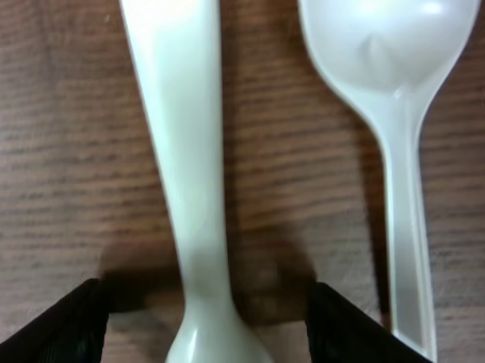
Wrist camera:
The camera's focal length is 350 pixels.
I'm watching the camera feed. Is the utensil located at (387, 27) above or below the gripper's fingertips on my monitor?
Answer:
above
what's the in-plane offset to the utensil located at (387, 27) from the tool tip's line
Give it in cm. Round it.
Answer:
4 cm to the right, 7 cm up
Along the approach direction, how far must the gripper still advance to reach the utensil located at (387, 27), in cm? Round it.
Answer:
about 1 cm
